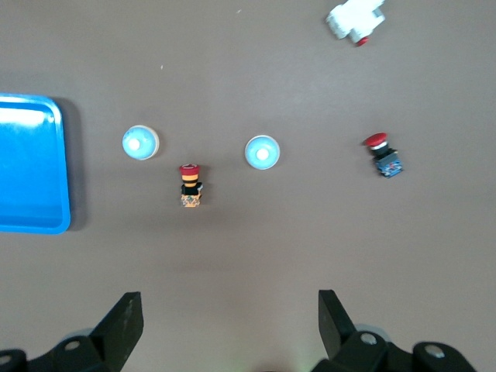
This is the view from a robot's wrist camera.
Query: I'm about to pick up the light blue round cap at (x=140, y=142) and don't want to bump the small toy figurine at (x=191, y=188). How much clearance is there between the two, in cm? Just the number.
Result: 5.2
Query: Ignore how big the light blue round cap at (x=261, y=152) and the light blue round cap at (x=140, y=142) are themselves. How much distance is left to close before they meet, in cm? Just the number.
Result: 16.0
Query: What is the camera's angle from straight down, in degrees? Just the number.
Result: 13
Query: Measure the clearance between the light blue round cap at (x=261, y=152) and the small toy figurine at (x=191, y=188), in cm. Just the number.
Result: 8.8
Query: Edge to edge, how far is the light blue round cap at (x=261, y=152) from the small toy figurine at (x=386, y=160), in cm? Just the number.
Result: 15.4
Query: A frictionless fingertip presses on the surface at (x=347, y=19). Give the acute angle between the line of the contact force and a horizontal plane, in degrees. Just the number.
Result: 79
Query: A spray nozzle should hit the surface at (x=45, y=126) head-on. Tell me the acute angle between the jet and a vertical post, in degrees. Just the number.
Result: 0
